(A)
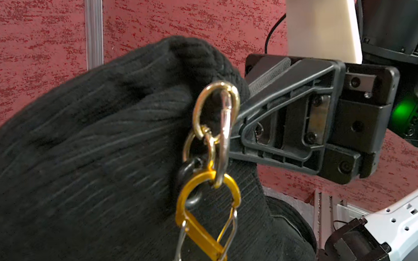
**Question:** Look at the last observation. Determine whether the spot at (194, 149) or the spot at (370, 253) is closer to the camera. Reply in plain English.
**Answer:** The spot at (194, 149) is closer.

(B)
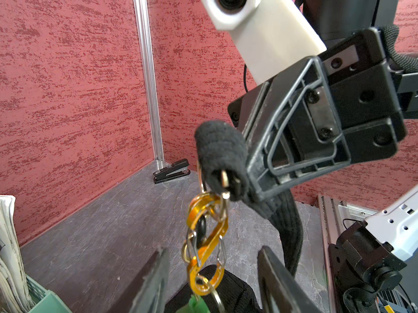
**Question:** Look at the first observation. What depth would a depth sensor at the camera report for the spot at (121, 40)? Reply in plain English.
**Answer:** 78.9 centimeters or so.

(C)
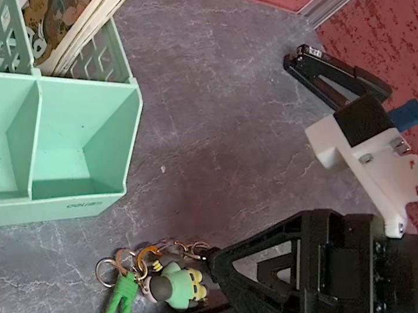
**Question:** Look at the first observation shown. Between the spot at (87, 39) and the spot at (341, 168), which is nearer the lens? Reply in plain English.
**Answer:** Should be the spot at (341, 168).

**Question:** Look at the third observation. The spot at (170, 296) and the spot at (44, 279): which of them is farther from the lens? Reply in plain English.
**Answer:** The spot at (170, 296) is deeper.

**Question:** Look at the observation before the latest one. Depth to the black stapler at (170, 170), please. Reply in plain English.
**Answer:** About 71.4 centimeters from the camera.

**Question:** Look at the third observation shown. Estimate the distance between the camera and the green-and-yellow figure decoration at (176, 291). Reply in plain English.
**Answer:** 32.8 centimeters.

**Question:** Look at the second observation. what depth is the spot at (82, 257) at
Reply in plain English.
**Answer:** 44.0 centimeters.

